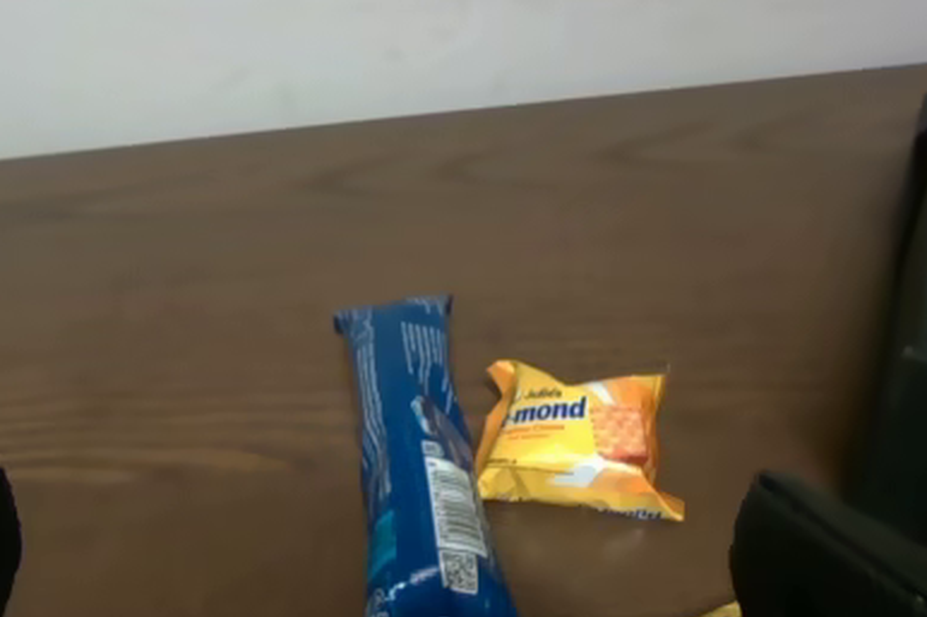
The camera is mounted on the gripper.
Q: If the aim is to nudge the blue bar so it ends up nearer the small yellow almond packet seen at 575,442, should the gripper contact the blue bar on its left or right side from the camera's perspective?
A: left
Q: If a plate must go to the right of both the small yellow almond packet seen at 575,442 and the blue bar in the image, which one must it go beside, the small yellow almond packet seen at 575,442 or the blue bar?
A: the small yellow almond packet
